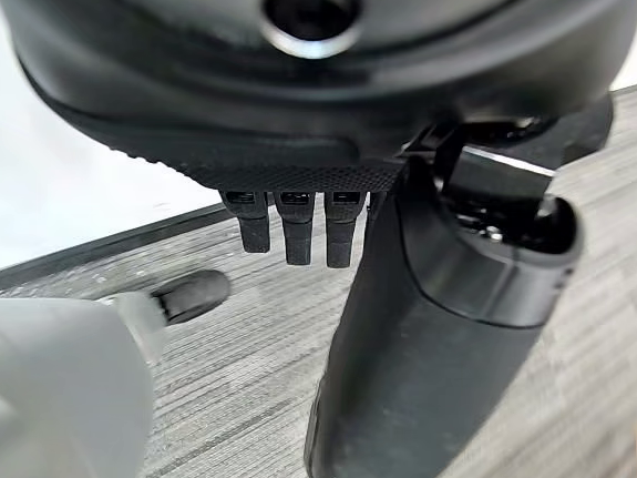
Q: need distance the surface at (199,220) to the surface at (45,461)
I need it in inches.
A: 16.6 inches.
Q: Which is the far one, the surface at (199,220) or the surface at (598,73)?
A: The surface at (199,220).
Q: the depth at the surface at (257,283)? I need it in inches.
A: 23.2 inches.
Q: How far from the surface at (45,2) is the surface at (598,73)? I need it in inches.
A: 3.0 inches.
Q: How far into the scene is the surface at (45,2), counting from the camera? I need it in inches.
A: 1.7 inches.
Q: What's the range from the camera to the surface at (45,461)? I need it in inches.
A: 7.3 inches.
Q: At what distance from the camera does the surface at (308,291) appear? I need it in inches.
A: 24.2 inches.
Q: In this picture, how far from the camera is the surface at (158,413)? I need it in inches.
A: 20.6 inches.
